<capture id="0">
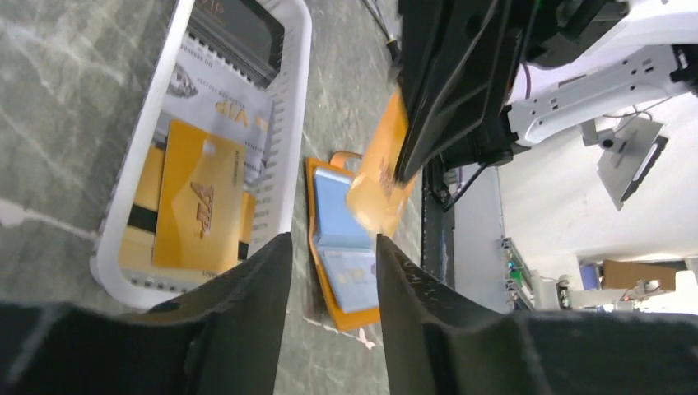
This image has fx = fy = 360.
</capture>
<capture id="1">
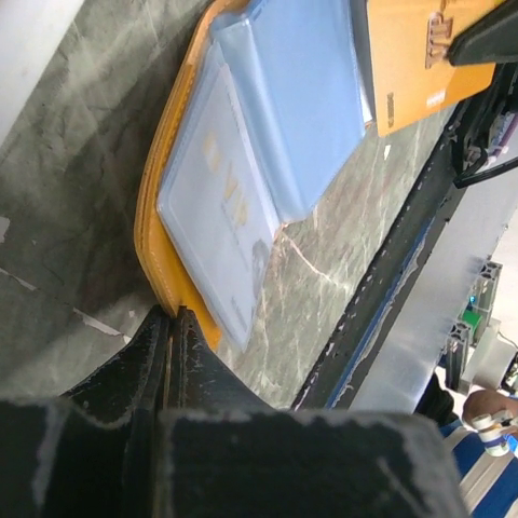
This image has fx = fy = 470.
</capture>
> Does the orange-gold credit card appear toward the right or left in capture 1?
right
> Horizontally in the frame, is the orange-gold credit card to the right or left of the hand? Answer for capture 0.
left
